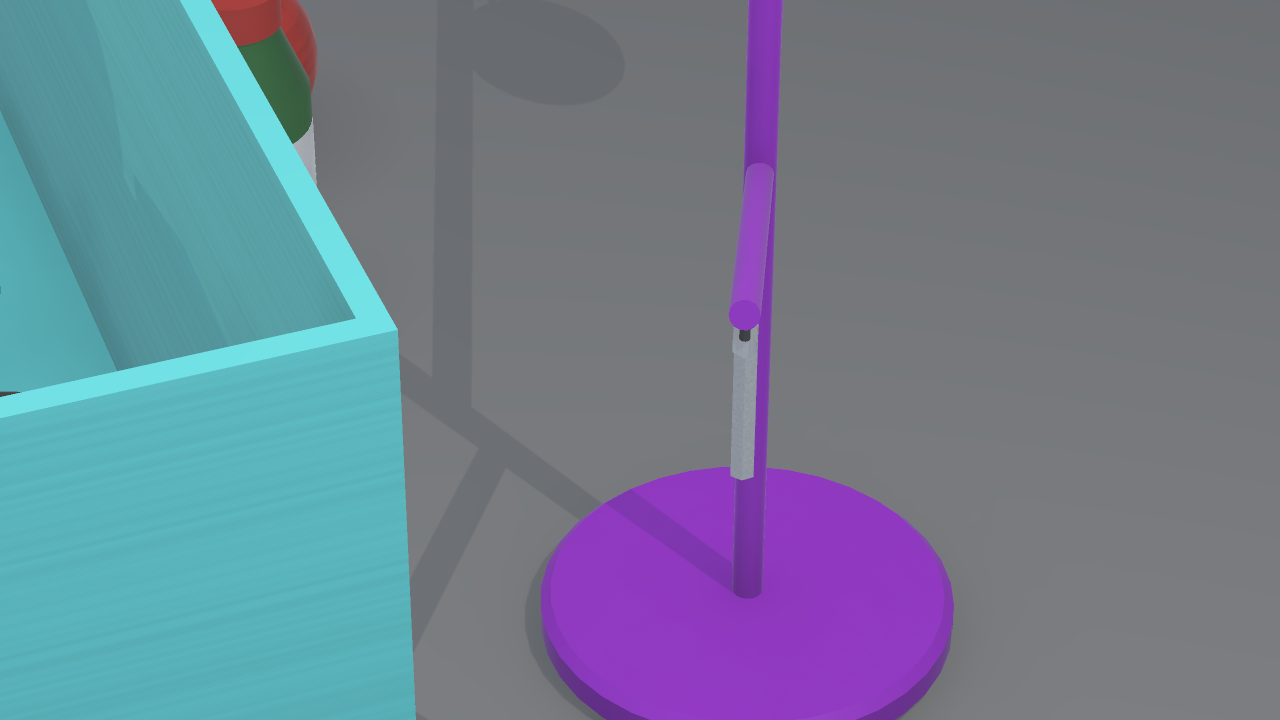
the hex key seen at (744, 405) observed depth: 833 mm
estimated depth of the point at (27, 262): 1164 mm
which farther the point at (186, 94) vs the point at (320, 48): the point at (320, 48)
the point at (812, 551) distance from viewpoint: 1026 mm
distance camera to the point at (111, 287): 1089 mm
true distance the point at (111, 287) to the hex key seen at (744, 405): 323 mm
